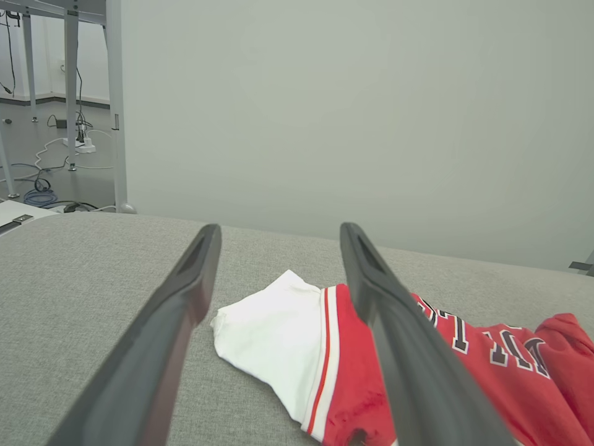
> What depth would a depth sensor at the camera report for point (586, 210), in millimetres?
759
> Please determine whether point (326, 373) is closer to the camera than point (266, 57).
Yes.
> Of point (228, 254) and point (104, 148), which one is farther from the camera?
point (104, 148)
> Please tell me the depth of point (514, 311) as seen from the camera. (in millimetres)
414
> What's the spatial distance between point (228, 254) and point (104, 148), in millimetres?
1832
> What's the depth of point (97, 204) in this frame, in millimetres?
1160
